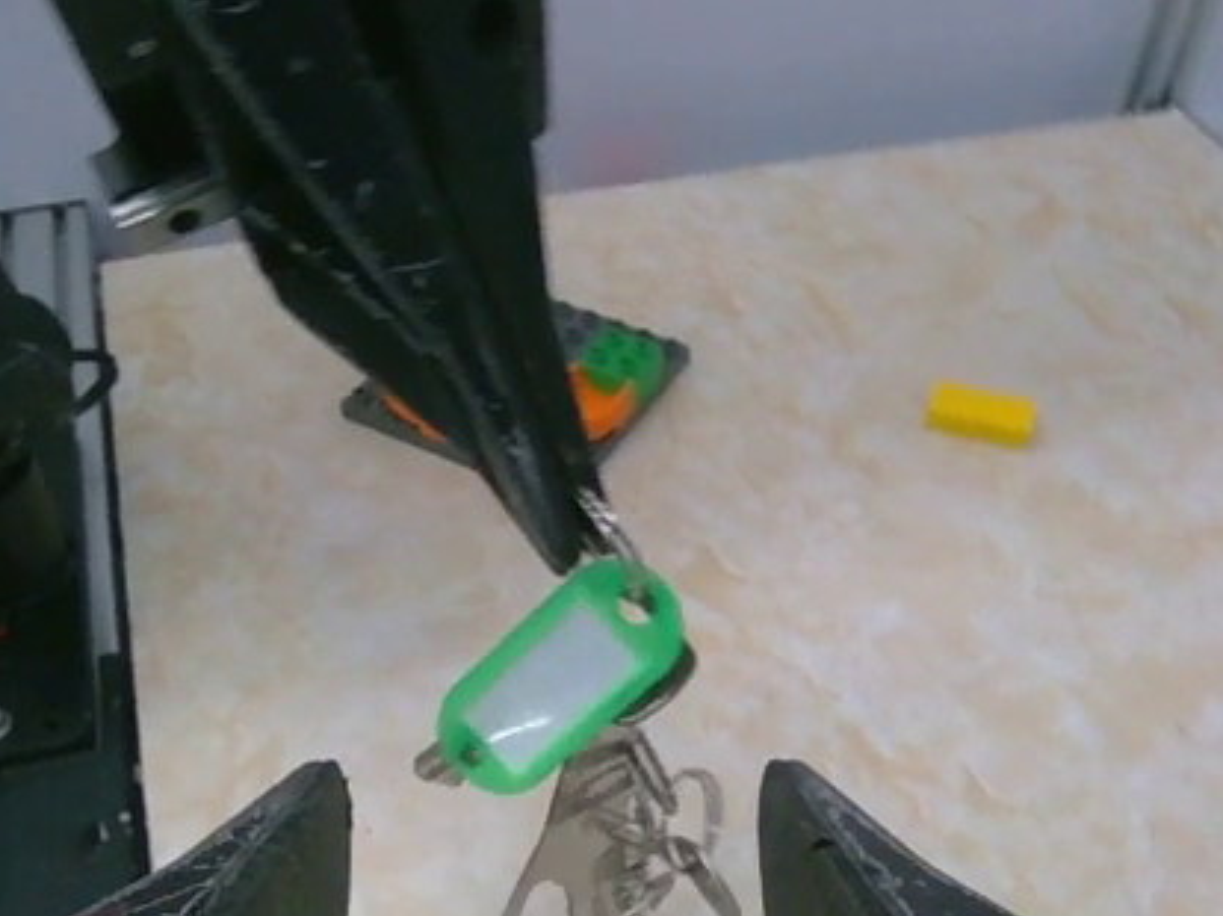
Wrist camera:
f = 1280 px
Taking its longest dimension, the green key at [592, 651] measures about 4.8 centimetres.
The breadth of the green key at [592, 651] is about 2.2 centimetres.
The image puts the green key at [592, 651] at a depth of 20.6 centimetres.
